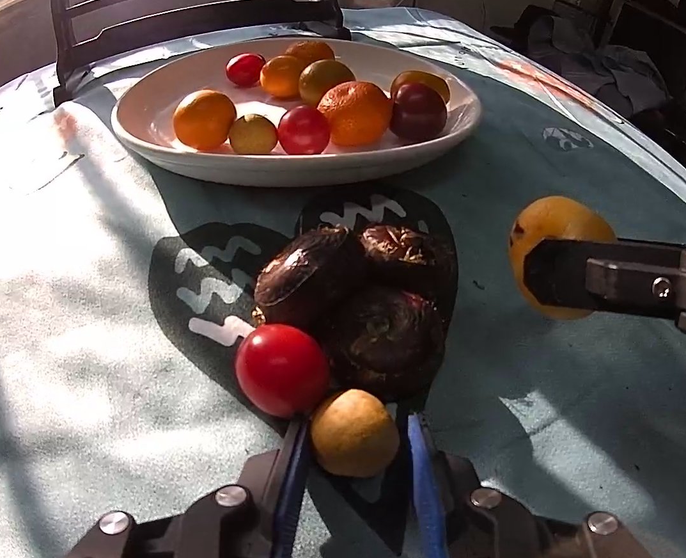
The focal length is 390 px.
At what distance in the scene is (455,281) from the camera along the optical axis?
0.575 ft

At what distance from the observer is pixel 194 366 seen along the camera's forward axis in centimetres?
13.8

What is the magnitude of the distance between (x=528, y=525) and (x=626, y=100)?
111.1 centimetres

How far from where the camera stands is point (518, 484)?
0.112 meters

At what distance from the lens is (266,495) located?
76mm

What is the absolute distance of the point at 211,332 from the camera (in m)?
0.147

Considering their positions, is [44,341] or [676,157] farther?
[676,157]

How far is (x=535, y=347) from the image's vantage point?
153 mm

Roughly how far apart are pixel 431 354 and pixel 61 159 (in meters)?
0.295

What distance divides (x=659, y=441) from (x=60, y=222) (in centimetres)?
32.9

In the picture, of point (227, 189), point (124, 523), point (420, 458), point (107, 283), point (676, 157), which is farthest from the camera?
point (676, 157)

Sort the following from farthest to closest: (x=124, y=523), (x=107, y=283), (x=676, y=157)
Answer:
1. (x=676, y=157)
2. (x=107, y=283)
3. (x=124, y=523)

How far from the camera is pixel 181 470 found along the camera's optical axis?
4.30 inches

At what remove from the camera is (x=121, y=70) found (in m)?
0.372

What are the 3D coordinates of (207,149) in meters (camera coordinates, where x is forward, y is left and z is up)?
(0.218, 0.081, 0.079)

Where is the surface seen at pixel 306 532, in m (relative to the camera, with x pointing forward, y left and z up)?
(0.099, 0.012, -0.075)

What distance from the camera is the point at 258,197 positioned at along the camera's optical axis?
0.658 feet

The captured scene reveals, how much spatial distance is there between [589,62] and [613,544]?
49.00 inches

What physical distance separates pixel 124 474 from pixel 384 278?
11.7cm

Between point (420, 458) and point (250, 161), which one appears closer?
point (420, 458)

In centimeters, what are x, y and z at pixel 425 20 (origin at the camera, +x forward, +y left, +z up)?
(57.0, -13.7, 45.6)

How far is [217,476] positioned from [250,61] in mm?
306
